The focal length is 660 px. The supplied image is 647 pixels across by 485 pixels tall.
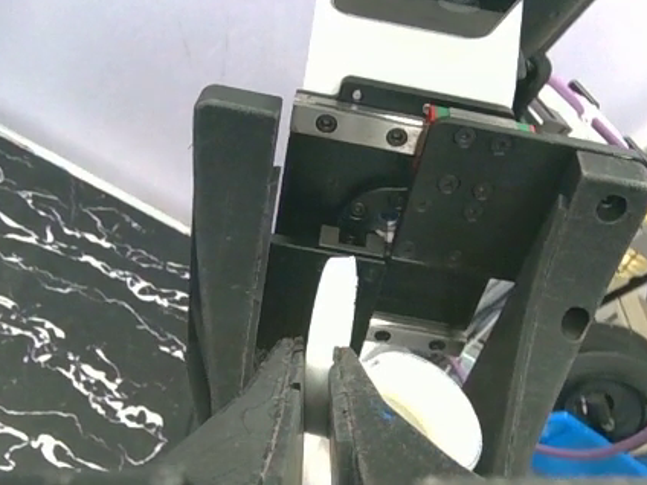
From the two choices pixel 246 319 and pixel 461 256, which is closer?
pixel 246 319

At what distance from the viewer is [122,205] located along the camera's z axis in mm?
798

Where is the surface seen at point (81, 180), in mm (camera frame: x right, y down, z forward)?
(-286, -73, 785)

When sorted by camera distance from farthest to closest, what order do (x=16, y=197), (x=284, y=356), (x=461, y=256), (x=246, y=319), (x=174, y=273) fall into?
(x=174, y=273), (x=16, y=197), (x=461, y=256), (x=246, y=319), (x=284, y=356)

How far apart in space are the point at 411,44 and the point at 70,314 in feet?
1.828

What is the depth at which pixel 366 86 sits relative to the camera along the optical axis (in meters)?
0.183

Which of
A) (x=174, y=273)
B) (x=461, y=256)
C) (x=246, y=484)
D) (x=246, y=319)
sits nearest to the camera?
(x=246, y=484)

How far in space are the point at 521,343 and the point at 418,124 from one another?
67 millimetres

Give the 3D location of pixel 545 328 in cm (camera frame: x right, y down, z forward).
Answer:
(6.1, 2.4, 17.9)

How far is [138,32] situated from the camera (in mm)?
727

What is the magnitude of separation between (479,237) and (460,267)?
13mm

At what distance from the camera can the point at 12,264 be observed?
652 millimetres

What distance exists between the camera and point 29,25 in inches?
28.86

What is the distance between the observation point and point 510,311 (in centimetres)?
18.9

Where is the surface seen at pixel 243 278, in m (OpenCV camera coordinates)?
(-0.021, 0.010, 0.176)

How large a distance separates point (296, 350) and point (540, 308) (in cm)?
7.8

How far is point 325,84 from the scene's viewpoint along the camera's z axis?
185 millimetres

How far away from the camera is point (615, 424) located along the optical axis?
892mm

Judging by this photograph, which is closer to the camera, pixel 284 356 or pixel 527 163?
pixel 284 356

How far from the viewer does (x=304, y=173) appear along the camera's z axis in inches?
7.77

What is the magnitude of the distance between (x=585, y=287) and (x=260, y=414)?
0.115m

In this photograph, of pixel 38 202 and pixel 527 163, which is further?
pixel 38 202

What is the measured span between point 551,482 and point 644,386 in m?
0.945
